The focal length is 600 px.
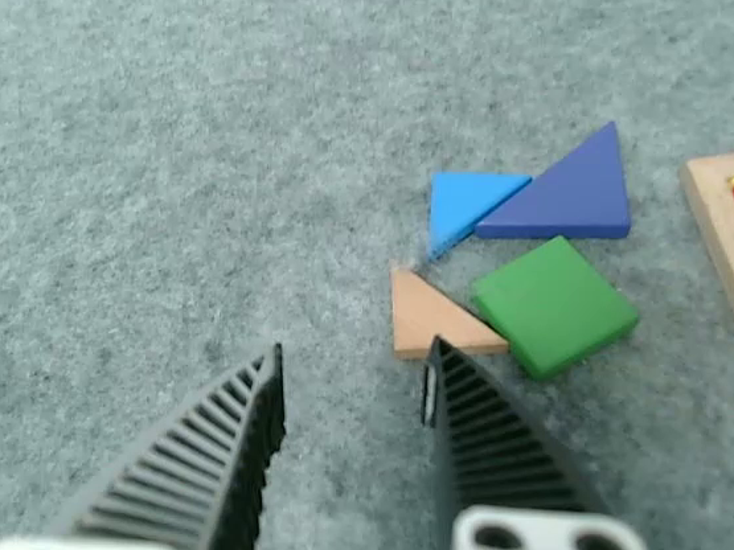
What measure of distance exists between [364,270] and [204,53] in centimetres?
12.2

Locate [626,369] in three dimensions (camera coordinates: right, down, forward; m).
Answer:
(0.072, 0.026, 0.174)

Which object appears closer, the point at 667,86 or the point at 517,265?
the point at 517,265

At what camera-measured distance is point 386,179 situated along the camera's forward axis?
208 millimetres

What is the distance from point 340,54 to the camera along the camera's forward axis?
0.780 feet

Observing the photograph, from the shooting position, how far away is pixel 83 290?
18.7cm

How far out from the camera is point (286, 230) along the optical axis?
19.6 centimetres

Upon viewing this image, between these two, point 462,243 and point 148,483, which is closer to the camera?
point 148,483

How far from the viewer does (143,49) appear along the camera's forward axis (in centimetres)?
24.4

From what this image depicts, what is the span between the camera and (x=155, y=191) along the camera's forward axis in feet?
0.66

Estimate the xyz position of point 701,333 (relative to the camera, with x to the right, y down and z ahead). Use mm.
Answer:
(96, 17, 180)

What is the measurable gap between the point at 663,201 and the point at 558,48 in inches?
2.98

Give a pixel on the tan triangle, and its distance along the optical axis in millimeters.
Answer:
(433, 317), 179 millimeters

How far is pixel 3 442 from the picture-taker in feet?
0.55

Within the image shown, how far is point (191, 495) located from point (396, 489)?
87mm

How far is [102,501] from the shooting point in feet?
0.27

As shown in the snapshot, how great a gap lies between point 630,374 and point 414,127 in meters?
0.11

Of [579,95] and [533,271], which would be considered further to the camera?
[579,95]
